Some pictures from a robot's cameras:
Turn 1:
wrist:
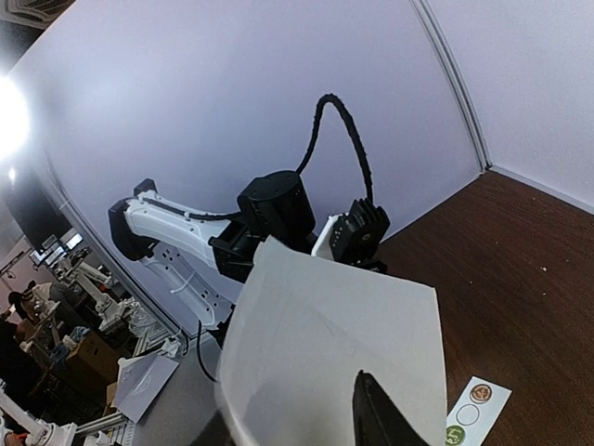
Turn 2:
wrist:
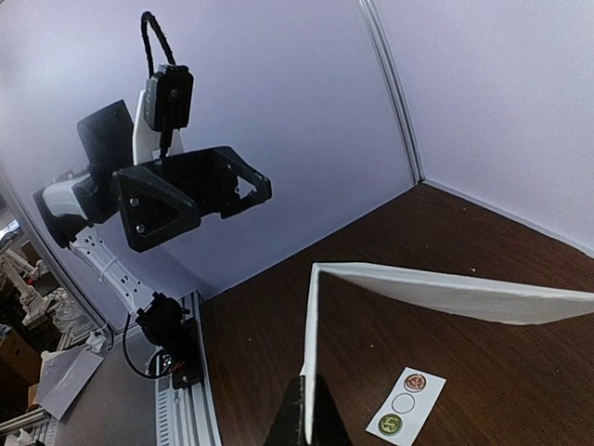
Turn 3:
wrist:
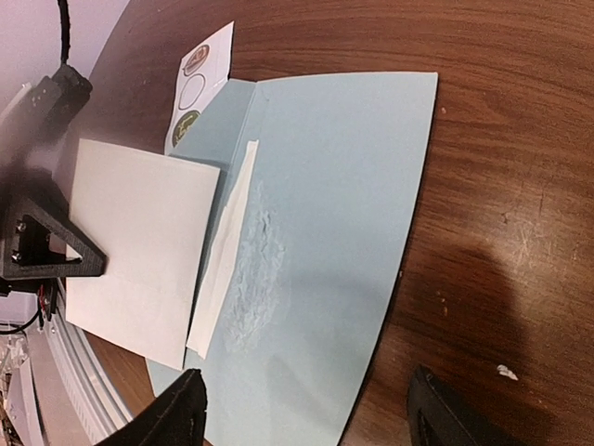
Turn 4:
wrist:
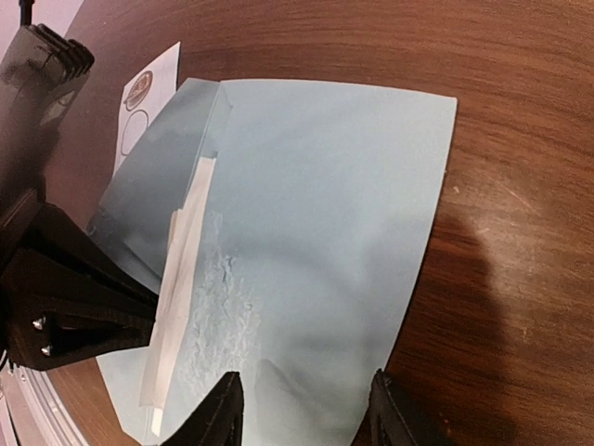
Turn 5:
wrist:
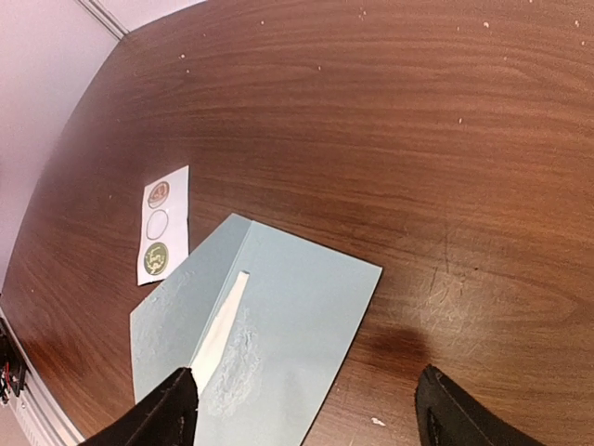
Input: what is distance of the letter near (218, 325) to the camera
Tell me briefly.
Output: Estimated at 9.1 inches.
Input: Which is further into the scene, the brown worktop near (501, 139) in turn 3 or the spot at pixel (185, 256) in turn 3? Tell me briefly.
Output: The spot at pixel (185, 256) in turn 3, I'd say.
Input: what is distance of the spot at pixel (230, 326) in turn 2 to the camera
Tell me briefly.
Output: I'd estimate 25.2 inches.
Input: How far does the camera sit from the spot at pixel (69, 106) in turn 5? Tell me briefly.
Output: Estimated at 23.3 inches.
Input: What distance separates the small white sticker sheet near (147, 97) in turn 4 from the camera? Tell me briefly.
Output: Around 7.2 inches.
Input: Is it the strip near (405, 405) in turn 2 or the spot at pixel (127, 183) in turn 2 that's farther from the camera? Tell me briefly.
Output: It would be the strip near (405, 405) in turn 2.
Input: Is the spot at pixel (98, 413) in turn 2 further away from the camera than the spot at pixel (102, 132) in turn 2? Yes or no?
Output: yes
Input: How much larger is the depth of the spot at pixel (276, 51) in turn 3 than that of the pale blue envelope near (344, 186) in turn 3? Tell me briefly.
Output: The gap is 1.7 inches.
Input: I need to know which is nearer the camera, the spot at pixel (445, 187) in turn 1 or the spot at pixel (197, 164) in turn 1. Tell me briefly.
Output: The spot at pixel (197, 164) in turn 1, it seems.
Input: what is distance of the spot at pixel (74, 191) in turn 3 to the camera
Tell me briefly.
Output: I'd estimate 6.5 inches.
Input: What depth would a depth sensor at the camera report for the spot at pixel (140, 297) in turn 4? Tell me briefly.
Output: Looks like 5.0 inches.
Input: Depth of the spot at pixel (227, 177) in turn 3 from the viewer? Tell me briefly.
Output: It's about 7.1 inches away.
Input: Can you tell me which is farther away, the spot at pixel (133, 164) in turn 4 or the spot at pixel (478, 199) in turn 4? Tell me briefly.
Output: The spot at pixel (133, 164) in turn 4, I'd say.
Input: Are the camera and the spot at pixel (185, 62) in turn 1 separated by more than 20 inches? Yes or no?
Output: yes
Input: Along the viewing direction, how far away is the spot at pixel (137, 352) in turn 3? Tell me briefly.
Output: I'd estimate 6.9 inches.
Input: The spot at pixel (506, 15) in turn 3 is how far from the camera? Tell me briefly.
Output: It's about 4.1 inches away.
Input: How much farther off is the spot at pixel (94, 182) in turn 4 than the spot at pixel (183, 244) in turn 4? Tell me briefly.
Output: It's 2.4 inches deeper.
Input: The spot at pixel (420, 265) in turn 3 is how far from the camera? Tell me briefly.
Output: It's 4.5 inches away.
